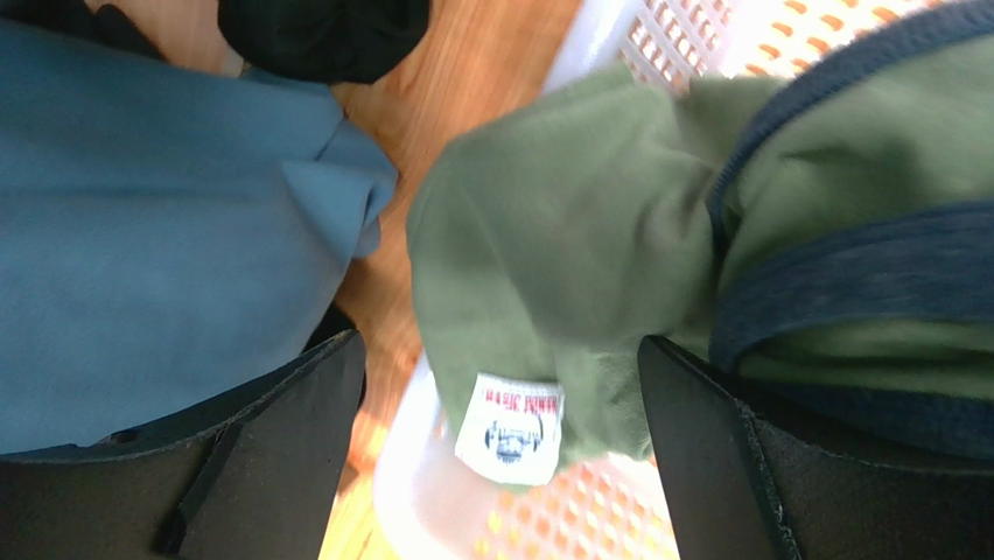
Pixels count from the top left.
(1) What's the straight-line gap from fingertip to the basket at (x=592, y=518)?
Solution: approximately 14.4 cm
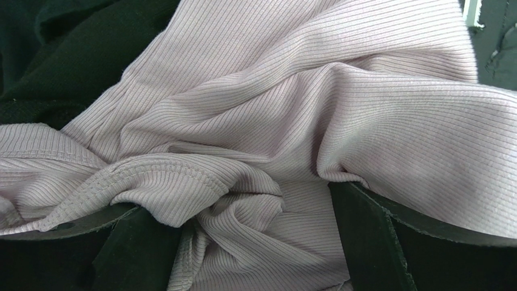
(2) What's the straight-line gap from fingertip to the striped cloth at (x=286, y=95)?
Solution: approximately 5.8 cm
